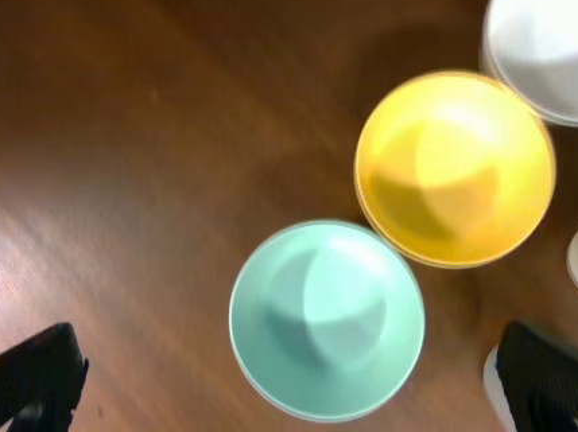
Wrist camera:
**Question:** To keep away from the mint green bowl @ (328, 315), should the gripper head left or head right?
**Answer:** left

**Question:** Suppose the gripper extends 8 cm forward. Do the fingertips end up beyond the point level with the mint green bowl @ (328, 315)?
**Answer:** no

